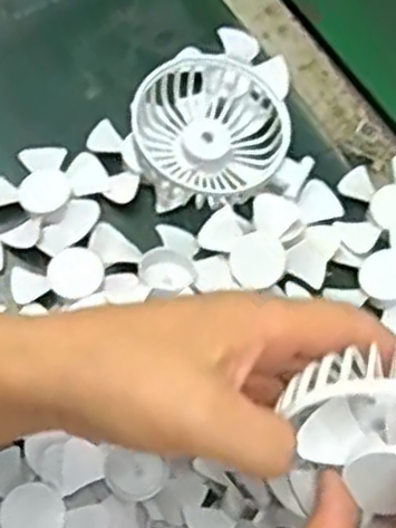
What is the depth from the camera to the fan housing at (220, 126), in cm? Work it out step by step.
Edge pixels: (130, 124), (291, 124)
Physical size across the line of sight ≈ 9.7 cm
Apparent size = 291 − 130 = 161 px
Focal length ≈ 820 px
Depth = focal length × physical size / apparent size = 820 × 9.7 / 161 = 49.4 cm
